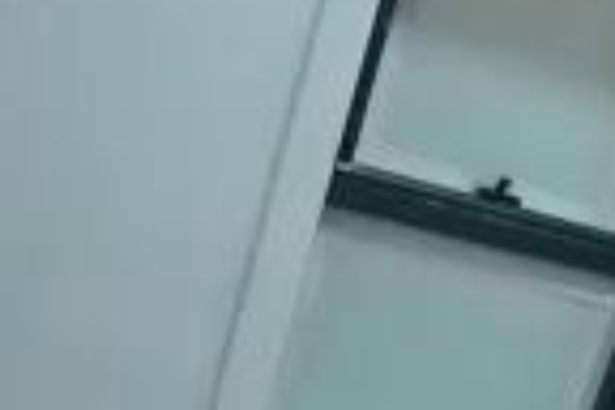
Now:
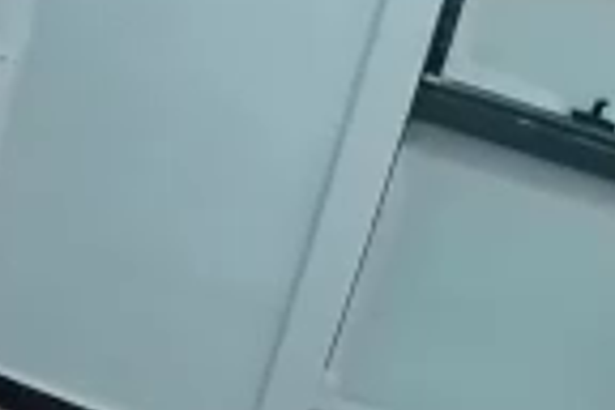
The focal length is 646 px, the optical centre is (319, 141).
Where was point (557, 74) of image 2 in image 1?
[463, 155]
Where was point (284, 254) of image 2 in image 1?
[206, 348]
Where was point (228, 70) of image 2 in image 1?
[145, 173]
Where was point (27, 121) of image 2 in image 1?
out of view
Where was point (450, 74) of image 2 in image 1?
[361, 160]
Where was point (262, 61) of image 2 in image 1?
[178, 164]
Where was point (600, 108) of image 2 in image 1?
[504, 186]
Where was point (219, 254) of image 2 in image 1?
[143, 350]
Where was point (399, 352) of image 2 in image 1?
out of view
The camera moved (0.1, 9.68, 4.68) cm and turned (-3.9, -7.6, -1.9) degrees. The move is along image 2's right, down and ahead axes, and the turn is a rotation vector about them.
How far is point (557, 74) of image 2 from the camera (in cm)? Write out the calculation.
Match in image 1: (463, 155)
Lens distortion: too large to triangulate
Depth by eye ≈ 144.0 cm
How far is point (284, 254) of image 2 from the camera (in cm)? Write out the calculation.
Match in image 1: (206, 348)
Lens distortion: too large to triangulate
Depth by eye ≈ 118.0 cm
